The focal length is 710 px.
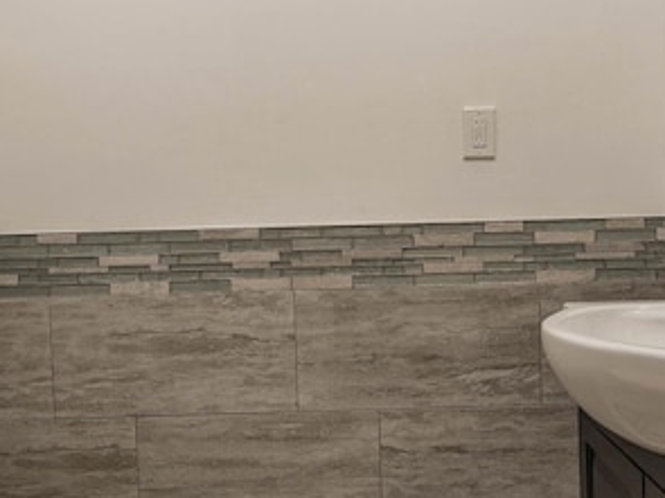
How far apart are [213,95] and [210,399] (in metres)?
0.70

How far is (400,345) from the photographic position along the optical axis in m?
1.65

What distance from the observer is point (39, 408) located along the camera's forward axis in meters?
1.72

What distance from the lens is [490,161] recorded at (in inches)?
64.1

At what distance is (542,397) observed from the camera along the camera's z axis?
63.8 inches

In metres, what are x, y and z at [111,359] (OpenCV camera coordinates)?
(-0.51, 0.26, 1.70)

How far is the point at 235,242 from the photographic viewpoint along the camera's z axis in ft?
5.48

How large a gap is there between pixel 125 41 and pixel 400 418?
1.08 m

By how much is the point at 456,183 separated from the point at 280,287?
47cm

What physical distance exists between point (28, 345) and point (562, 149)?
1327 mm

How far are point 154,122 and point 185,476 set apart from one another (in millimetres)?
825

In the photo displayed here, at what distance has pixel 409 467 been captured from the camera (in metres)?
1.65

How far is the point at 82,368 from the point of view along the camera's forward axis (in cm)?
171

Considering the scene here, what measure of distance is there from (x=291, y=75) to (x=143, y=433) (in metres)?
0.90

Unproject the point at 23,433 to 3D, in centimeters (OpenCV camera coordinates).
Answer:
(-72, 43, 172)

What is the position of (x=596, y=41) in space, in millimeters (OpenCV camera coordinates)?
(612, -479, 1611)

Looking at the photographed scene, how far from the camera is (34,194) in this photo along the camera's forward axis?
1720 mm

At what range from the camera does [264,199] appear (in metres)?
1.67
